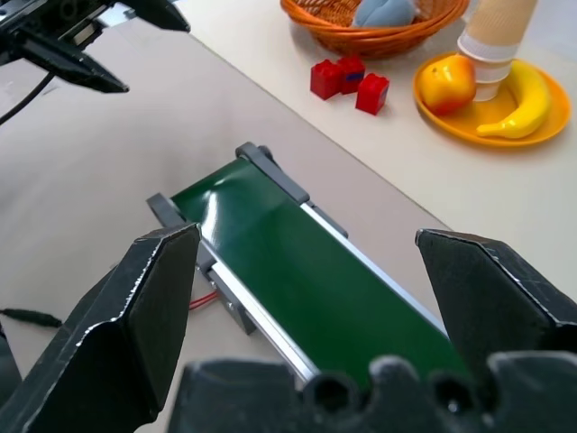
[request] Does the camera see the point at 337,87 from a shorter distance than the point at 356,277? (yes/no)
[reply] no
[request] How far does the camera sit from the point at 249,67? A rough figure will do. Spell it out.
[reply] fifty-four centimetres
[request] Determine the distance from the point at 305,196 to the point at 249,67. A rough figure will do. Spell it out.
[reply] thirty-two centimetres
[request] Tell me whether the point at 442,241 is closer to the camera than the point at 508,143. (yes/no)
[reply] yes
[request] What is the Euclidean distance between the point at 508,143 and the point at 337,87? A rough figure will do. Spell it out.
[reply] twenty-two centimetres
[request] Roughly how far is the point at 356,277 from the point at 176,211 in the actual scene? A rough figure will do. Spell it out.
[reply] sixteen centimetres
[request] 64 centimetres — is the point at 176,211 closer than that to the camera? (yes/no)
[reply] yes
